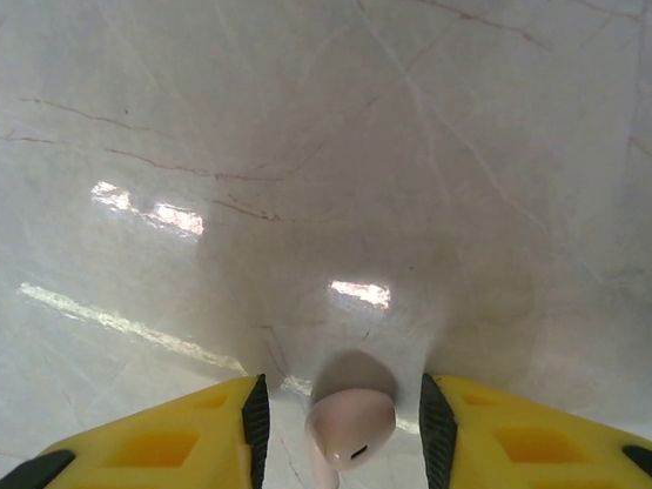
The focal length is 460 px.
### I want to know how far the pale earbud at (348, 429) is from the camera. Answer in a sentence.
In camera coordinates, the pale earbud at (348, 429) has a depth of 87 millimetres.

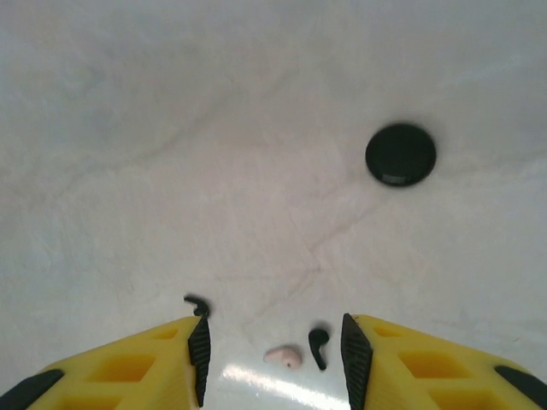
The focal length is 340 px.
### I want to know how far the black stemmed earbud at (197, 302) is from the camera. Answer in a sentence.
In camera coordinates, the black stemmed earbud at (197, 302) has a depth of 316 millimetres.

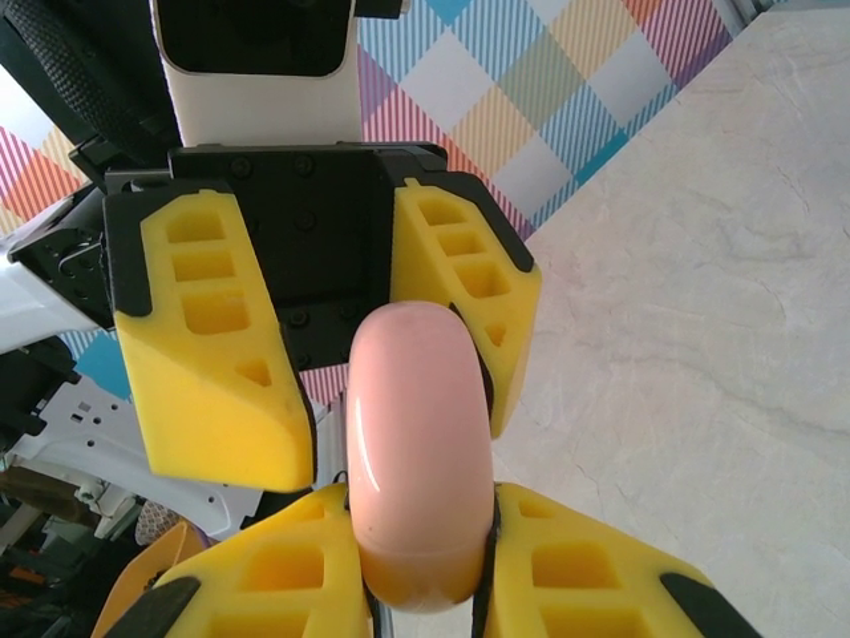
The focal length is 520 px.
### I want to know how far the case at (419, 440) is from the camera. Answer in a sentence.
In camera coordinates, the case at (419, 440) has a depth of 66 millimetres.

